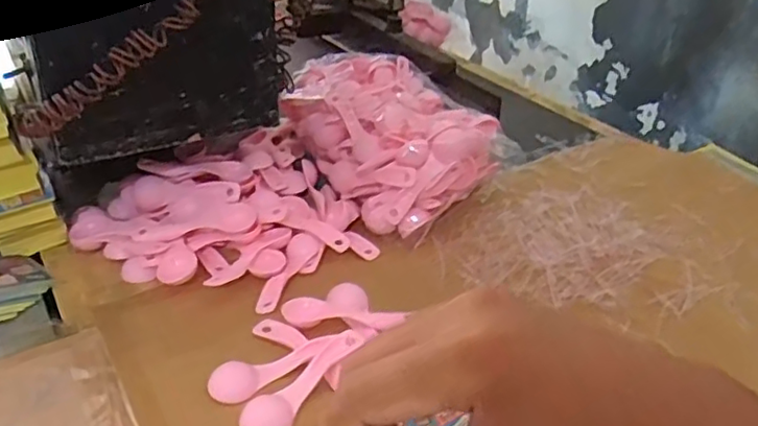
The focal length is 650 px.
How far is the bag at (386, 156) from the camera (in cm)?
72.6
